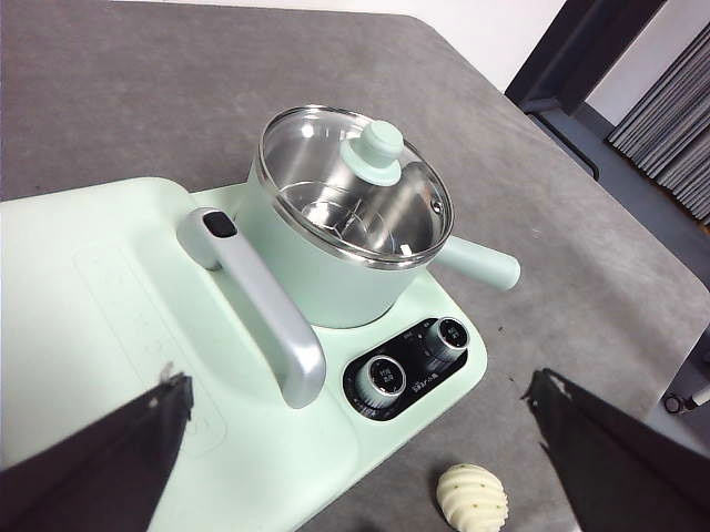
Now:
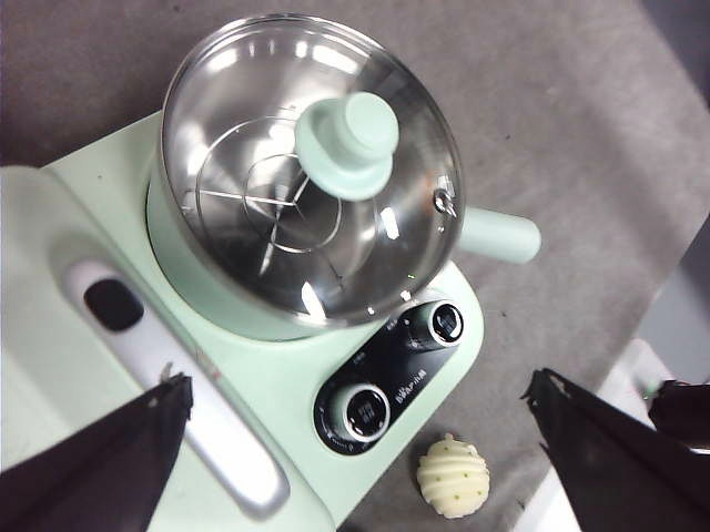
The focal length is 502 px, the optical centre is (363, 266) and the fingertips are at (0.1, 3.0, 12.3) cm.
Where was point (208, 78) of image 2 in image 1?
[285, 140]
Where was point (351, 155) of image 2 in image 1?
[375, 150]
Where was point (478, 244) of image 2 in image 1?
[463, 262]
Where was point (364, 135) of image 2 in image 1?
[382, 133]
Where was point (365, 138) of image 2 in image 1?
[383, 135]
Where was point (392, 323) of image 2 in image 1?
[407, 334]
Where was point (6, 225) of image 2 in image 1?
[153, 202]
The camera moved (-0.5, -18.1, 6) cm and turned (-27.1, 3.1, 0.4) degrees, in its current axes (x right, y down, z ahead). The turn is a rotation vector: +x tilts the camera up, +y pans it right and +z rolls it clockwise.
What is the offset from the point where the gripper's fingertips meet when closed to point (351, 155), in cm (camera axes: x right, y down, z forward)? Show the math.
In image 1: (375, 150)
Lens distortion: small
With the camera's turn undone = (375, 150) rotated by (27.1, -3.1, -0.4) degrees = (345, -157)
Shift in y = -157 − 155 = -312 px
Pixels from centre = -157 − 266 = -423 px
Depth = (focal length × move down − pixels from centre × move ahead) / shift = (502 × (-18.1) − (-423) × 6) / (-312) = (-9086.2 − (-2538)) / (-312) = -6548.2 / (-312) = 21.0 cm
Right of the camera = (x − centre x) × depth / focal length = (351 − 363) × 21.0 / 502 = -0.5 cm
Down from the camera = (y − centre y) × depth / focal length = (155 − 266) × 21.0 / 502 = -4.6 cm
Offset = (right, down, depth) − fingertips = (-0.5, -4.6, 21.0) − (0.1, 3.0, 12.3) = (-0.6, -7.6, 8.7) cm
Would the fingertips close on that exact spot? no
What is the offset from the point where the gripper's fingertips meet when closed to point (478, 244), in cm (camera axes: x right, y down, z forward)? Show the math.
In image 1: (463, 262)
Lens distortion: small
With the camera's turn undone = (463, 262) rotated by (27.1, -3.1, -0.4) degrees = (444, 5)
Shift in y = 5 − 244 = -239 px
Pixels from centre = 5 − 266 = -261 px
Depth = (focal length × move down − pixels from centre × move ahead) / shift = (502 × (-18.1) − (-261) × 6) / (-239) = (-9086.2 − (-1566)) / (-239) = -7520.2 / (-239) = 31.5 cm
Right of the camera = (x − centre x) × depth / focal length = (478 − 363) × 31.5 / 502 = 7.2 cm
Down from the camera = (y − centre y) × depth / focal length = (244 − 266) × 31.5 / 502 = -1.4 cm
Offset = (right, down, depth) − fingertips = (7.2, -1.4, 31.5) − (0.1, 3.0, 12.3) = (7.1, -4.4, 19.2) cm
Would the fingertips close on that exact spot? no
